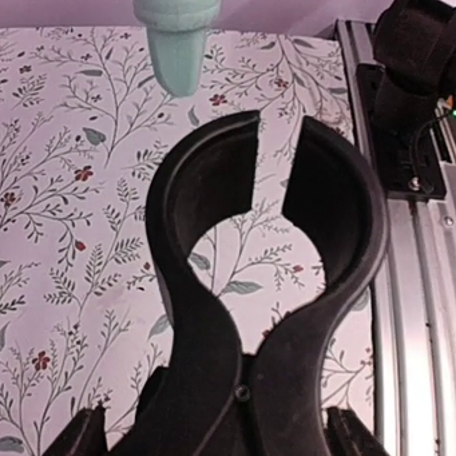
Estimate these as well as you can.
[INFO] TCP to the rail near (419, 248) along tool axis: 10.0 inches.
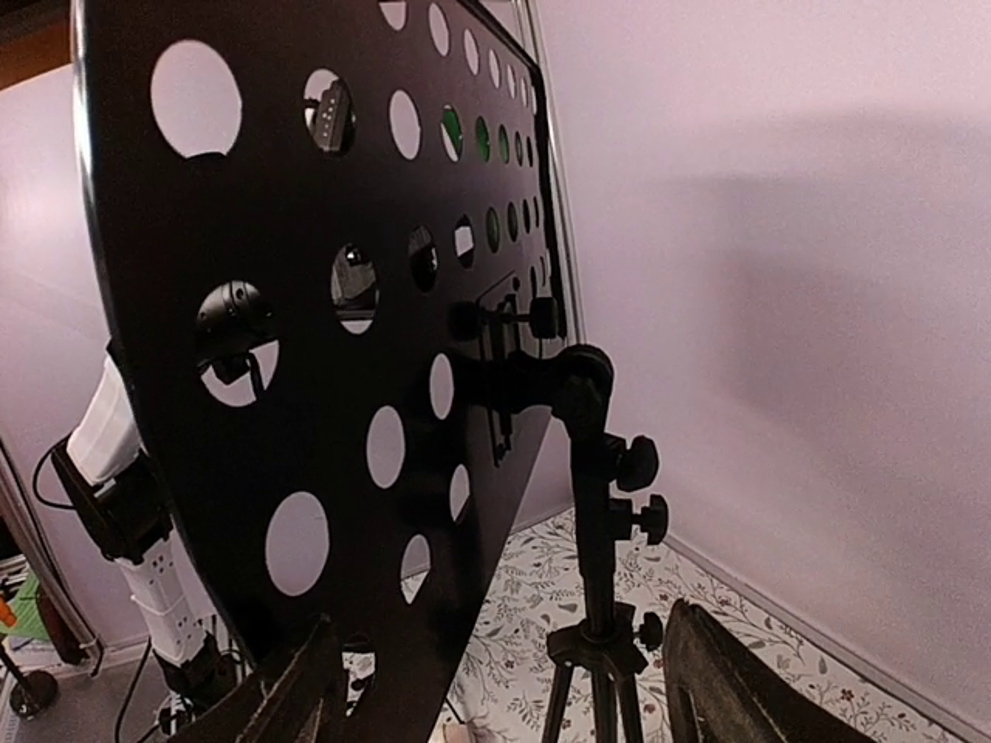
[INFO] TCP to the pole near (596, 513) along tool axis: 6.1 inches.
